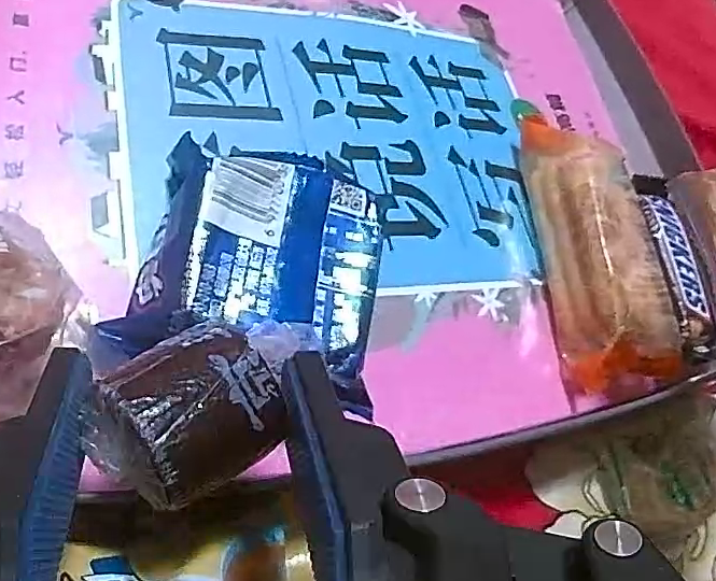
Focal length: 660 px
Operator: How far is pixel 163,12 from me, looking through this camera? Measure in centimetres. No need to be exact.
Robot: Close to 21 centimetres.
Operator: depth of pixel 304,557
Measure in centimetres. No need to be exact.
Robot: I'd say 14 centimetres.
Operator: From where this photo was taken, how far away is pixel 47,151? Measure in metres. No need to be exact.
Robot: It's roughly 0.17 metres from the lens.
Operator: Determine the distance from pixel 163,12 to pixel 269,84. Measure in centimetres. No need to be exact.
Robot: roughly 5 centimetres
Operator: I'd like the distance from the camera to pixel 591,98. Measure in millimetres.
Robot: It's about 297 millimetres away.
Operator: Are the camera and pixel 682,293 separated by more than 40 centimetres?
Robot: no
